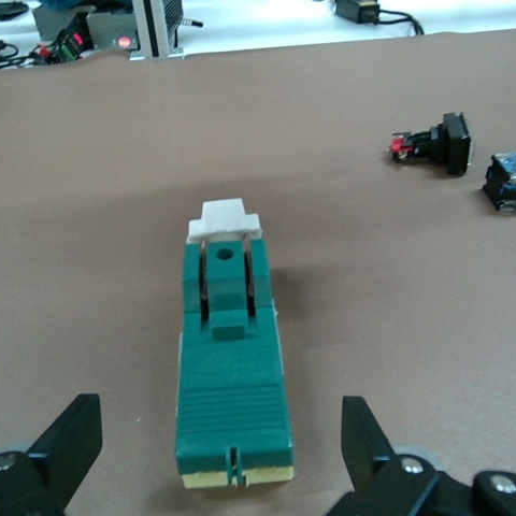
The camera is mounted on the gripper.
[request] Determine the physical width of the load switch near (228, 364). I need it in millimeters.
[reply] ~44 millimeters
